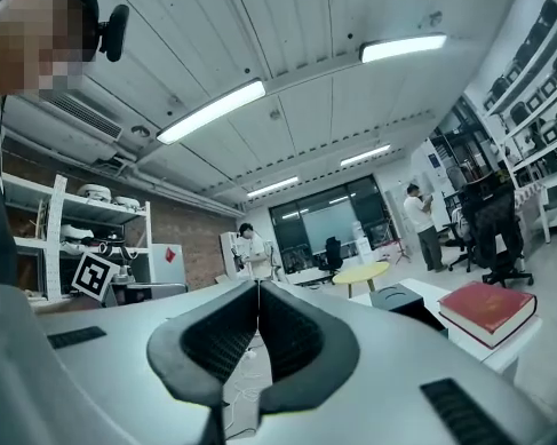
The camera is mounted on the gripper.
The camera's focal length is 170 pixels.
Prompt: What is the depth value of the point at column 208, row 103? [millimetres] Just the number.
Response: 1255

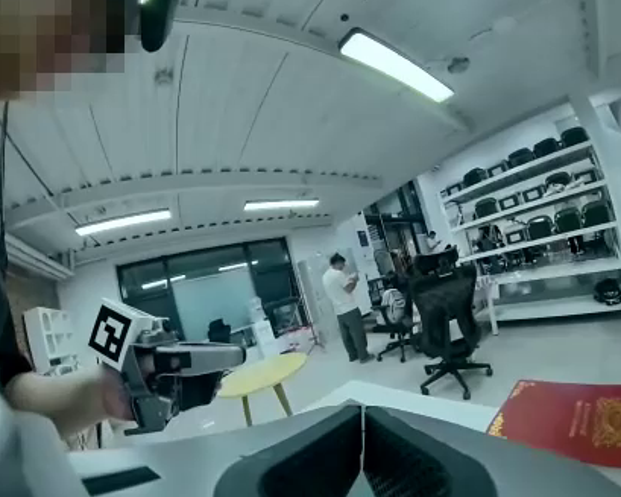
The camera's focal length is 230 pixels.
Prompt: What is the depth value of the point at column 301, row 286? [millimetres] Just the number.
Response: 5075

